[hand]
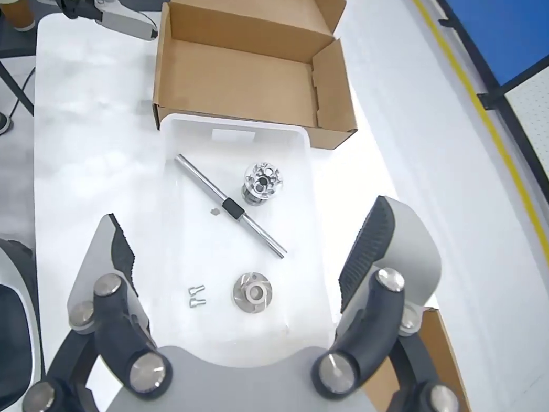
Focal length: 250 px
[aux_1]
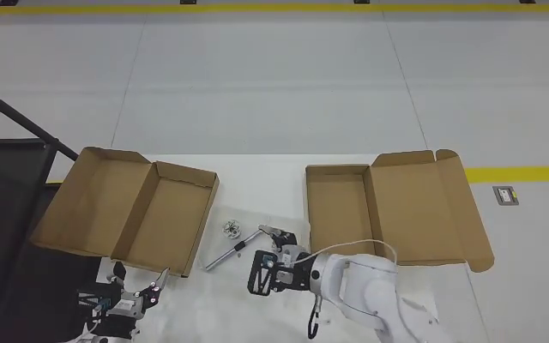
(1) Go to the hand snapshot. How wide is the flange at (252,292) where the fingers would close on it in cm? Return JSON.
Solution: {"estimate_cm": 5.7}
